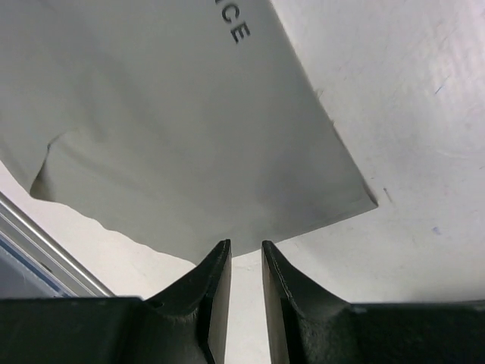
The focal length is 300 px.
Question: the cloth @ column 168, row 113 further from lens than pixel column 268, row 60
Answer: yes

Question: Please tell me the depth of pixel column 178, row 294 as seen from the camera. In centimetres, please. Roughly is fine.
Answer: Roughly 8cm from the viewpoint.

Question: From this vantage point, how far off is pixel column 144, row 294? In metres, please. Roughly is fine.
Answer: Around 0.28m.

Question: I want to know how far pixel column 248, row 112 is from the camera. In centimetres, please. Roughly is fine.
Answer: It's about 15cm away.

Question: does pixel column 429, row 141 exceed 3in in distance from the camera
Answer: yes

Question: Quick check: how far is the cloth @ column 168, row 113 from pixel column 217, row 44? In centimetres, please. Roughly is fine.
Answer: They're about 5cm apart.

